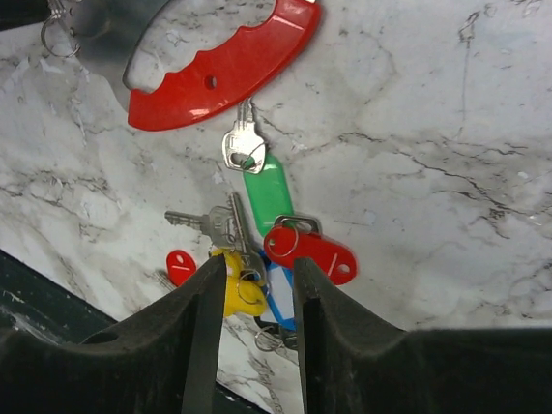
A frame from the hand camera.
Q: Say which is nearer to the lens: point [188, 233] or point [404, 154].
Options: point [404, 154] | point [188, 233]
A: point [404, 154]
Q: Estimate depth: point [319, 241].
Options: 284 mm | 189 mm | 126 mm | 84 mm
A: 189 mm
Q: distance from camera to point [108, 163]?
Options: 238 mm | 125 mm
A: 238 mm
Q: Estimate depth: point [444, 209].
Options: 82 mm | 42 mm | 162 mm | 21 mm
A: 162 mm
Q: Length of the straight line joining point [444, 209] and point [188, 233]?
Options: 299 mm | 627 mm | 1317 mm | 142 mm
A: 142 mm
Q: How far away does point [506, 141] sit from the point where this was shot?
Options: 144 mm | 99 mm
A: 144 mm
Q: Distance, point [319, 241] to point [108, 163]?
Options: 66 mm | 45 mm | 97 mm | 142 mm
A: 142 mm
